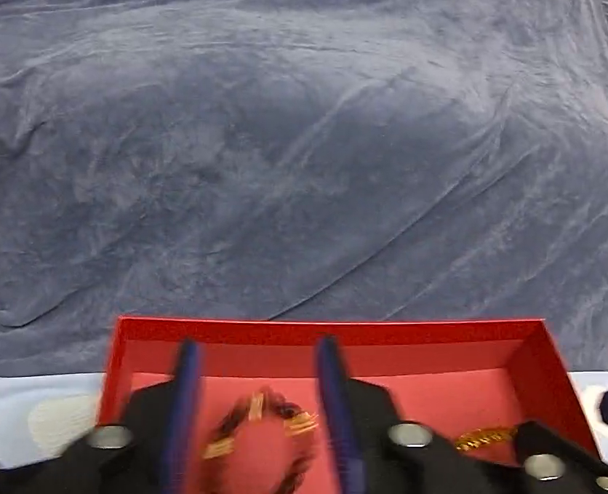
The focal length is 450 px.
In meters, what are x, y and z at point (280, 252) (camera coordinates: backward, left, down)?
(-0.638, 0.033, 0.007)

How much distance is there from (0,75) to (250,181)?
39.0 cm

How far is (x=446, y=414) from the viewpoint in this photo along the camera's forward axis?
24.1 centimetres

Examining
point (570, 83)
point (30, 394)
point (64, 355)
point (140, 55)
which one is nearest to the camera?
point (30, 394)

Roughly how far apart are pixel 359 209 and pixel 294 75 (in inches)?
8.08

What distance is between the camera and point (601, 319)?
792mm

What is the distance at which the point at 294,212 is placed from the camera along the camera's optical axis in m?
0.616

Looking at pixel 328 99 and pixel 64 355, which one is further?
pixel 64 355

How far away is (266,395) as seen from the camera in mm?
232

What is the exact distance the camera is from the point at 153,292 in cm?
63.6

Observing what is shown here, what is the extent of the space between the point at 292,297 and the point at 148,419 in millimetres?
584

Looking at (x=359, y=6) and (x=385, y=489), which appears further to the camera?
(x=359, y=6)

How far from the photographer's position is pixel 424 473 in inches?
2.78

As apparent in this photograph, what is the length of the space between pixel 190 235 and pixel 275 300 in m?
0.159

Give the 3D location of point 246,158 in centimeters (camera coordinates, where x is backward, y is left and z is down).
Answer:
(-57.7, 7.4, -11.5)

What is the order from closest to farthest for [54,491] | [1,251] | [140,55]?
[54,491]
[140,55]
[1,251]

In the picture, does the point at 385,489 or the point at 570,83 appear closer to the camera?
the point at 385,489

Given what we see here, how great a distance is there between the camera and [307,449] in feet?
0.703

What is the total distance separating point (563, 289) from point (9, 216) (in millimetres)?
954

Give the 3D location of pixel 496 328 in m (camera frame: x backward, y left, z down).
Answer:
(-0.241, -0.111, 0.047)

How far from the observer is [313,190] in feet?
1.996

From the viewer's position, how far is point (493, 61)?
76.7 cm

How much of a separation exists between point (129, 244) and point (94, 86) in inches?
8.87
